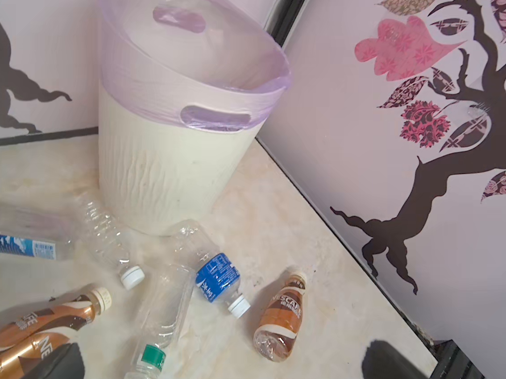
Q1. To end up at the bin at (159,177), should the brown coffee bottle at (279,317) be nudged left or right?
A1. left

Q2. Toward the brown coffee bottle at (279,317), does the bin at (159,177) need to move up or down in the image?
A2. down

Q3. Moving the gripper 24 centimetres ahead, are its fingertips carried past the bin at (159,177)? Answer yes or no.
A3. No

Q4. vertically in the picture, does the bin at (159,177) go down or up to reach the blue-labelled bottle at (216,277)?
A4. down

